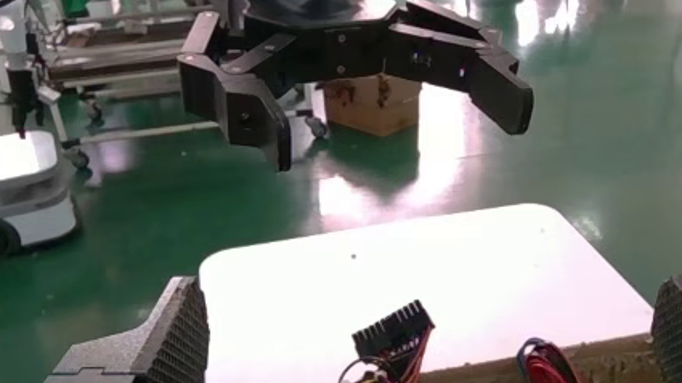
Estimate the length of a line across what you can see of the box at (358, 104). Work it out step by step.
Physical size ≈ 42.1 cm
Opposite edges: (324, 104), (418, 104)
Size in the image = 418 − 324 = 94 px
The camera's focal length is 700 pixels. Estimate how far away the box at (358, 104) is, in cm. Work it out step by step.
Distance = focal length × physical size ÷ size in the image = 700 × 42.1 ÷ 94 = 313.5 cm
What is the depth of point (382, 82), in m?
2.951
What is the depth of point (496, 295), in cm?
96.4
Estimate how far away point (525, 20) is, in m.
4.701
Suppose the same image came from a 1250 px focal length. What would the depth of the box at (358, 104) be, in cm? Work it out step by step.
Distance = focal length × physical size ÷ size in the image = 1250 × 42.1 ÷ 94 = 559.8 cm
